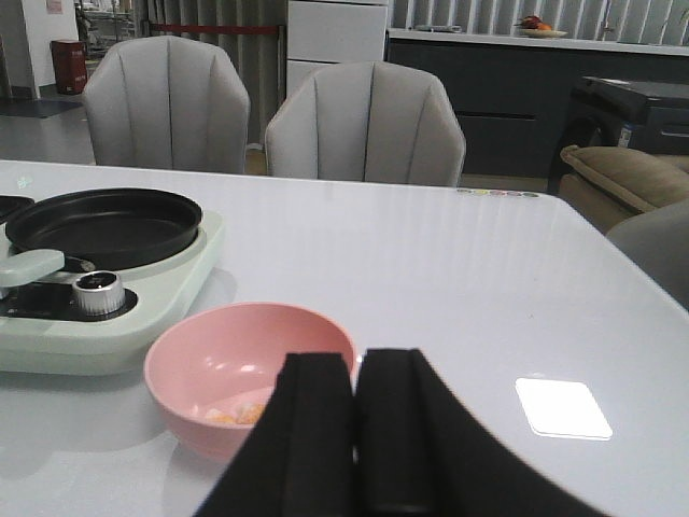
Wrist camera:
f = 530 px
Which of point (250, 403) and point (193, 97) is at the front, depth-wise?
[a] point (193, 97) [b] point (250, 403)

[b]

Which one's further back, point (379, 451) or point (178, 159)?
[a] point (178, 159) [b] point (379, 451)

[a]

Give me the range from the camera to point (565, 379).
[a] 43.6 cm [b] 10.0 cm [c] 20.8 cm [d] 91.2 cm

[a]

